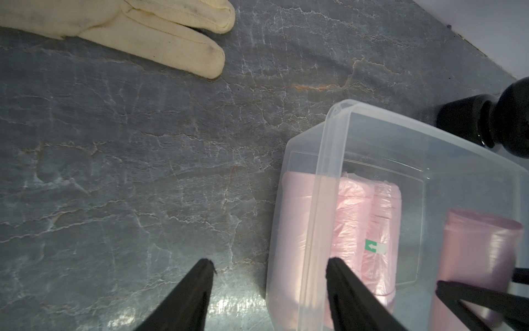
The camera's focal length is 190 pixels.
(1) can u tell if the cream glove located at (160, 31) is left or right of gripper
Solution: left
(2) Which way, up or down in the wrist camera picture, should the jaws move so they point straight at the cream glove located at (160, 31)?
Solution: up
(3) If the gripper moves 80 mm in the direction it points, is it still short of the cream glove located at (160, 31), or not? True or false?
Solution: True
